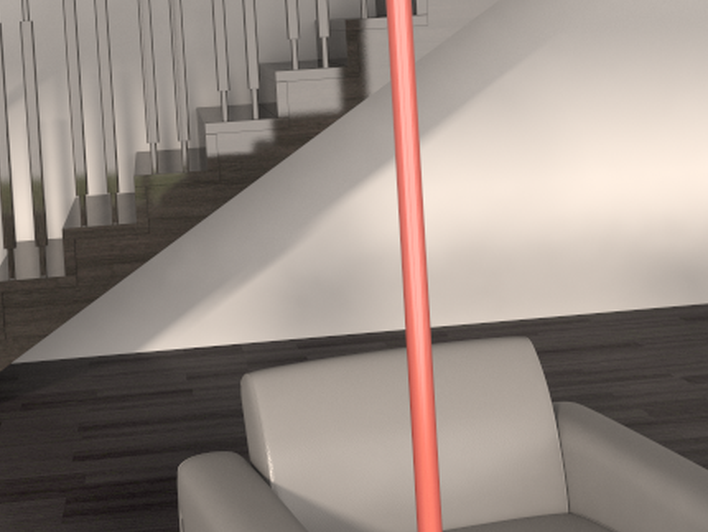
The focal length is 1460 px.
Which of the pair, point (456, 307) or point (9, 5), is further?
point (456, 307)

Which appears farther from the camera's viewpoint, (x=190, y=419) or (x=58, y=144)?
(x=58, y=144)

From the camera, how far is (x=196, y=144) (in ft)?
21.0

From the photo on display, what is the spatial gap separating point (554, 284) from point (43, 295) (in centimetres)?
244

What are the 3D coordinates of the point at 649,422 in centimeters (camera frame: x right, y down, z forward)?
(100, 52, 507)

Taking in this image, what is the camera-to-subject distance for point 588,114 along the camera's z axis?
6634mm

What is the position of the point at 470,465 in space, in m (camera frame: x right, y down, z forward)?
(0.24, 0.41, 3.11)

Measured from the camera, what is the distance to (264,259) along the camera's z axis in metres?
6.53

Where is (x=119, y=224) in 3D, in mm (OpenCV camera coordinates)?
(-871, -153, 5424)

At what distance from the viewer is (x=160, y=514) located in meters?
4.43

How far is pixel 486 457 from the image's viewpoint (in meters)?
3.12

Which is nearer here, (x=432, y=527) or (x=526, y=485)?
(x=432, y=527)

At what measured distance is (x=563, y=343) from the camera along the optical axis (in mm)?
6247

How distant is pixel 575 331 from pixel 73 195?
226cm

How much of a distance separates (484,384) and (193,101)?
11.5 ft

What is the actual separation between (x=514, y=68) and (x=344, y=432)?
378 cm

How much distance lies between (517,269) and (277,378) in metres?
3.74

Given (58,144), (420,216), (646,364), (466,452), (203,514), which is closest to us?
(420,216)

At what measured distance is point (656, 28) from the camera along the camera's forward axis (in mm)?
6612

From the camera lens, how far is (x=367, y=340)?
6.51 m

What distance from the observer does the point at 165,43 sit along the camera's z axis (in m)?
6.31

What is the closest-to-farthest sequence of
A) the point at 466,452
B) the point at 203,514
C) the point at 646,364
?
1. the point at 203,514
2. the point at 466,452
3. the point at 646,364

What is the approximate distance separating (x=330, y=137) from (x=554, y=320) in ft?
4.28
